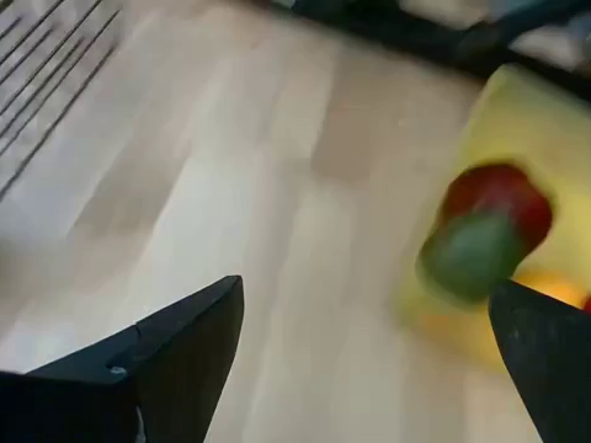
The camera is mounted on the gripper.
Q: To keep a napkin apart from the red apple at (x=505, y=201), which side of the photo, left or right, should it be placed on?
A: left
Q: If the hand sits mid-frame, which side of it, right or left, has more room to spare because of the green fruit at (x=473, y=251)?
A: left
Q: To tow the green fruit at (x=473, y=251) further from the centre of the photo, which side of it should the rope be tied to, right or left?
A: right
